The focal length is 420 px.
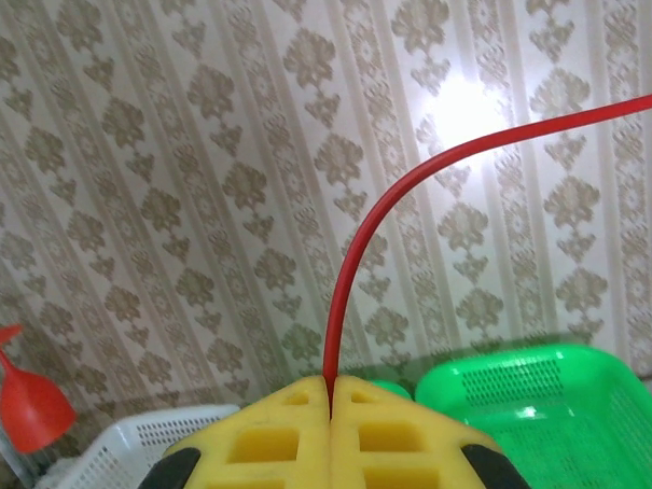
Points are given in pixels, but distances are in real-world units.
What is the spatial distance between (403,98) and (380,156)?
7.9 centimetres

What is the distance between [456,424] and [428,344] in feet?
2.025

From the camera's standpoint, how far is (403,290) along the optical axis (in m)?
0.631

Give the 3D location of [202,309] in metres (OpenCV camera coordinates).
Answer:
(-0.204, 0.107, 0.692)

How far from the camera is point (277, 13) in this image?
0.513 metres

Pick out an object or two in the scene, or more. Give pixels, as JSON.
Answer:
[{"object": "red cable", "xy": [397, 196]}]

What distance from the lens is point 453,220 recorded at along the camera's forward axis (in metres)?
0.582

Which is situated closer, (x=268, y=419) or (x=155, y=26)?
(x=268, y=419)

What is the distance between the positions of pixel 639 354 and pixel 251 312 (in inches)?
23.20

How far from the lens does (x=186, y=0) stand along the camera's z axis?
1.709 ft

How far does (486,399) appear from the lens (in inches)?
24.39

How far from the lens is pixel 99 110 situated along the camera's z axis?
589mm

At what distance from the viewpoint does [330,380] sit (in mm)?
89

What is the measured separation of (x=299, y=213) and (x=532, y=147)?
0.322 meters

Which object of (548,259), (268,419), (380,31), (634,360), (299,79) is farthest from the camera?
(634,360)

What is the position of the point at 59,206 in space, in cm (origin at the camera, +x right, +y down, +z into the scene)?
(-42.0, -6.0, 65.5)

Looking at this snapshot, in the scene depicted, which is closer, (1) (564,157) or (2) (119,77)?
(1) (564,157)

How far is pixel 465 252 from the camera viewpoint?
59.7 cm
